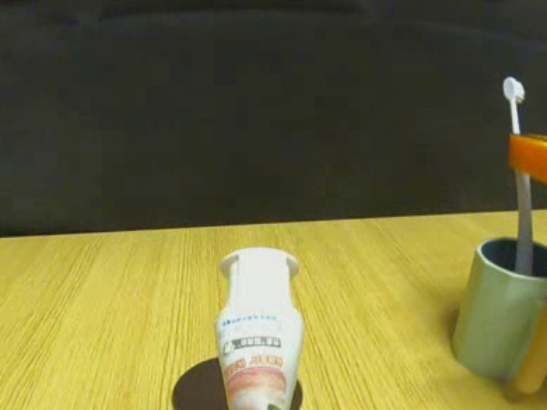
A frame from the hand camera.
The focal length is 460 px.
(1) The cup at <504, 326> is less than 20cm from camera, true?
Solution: No
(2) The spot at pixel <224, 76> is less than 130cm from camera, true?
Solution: Yes
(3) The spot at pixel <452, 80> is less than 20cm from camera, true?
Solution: No
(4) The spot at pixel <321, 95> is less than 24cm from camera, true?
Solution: No
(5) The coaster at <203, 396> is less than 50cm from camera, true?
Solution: Yes
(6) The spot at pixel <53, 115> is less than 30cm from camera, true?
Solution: No
